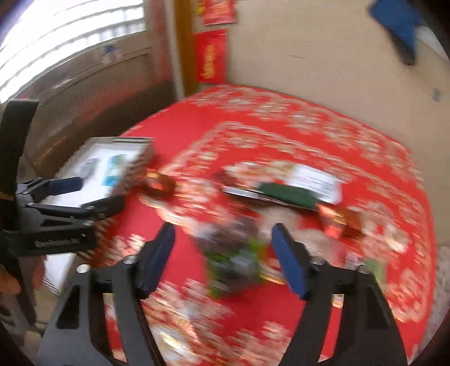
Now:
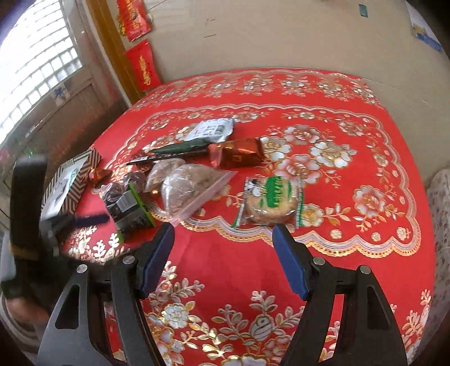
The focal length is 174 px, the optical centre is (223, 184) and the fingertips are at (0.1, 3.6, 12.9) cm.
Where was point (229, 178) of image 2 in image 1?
[338, 249]
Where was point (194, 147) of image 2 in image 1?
[310, 204]
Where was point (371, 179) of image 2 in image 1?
[413, 266]
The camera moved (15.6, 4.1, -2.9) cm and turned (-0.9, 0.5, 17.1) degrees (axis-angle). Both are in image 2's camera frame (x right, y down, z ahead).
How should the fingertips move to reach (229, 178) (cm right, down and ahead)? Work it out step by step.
In image 1: (338, 249)
Lens distortion: too large to triangulate
Depth by eye ~ 21.1 cm
Right of the camera = (x - centre x) * depth / focal length = (229 - 223) * 21.1 / 174 = 0.7 cm
Down from the camera = (y - centre y) * depth / focal length = (178 - 184) * 21.1 / 174 = -0.7 cm
Offset = (right, down, depth) - fingertips = (0.7, -0.7, 21.1) - (0.1, 3.6, 12.9) = (0.6, -4.3, 8.2) cm
If I closed now, would that point be between the fingertips? no
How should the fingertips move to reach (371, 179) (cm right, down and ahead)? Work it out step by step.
In image 1: (413, 266)
Lens distortion: too large to triangulate
Depth by eye ~ 16.2 cm
Right of the camera ~ 19.0 cm
Down from the camera ~ -0.6 cm
Offset = (right, down, depth) - fingertips = (19.0, -0.6, 16.2) - (0.1, 3.6, 12.9) = (18.9, -4.2, 3.3) cm
If I closed now, would that point be between the fingertips? no
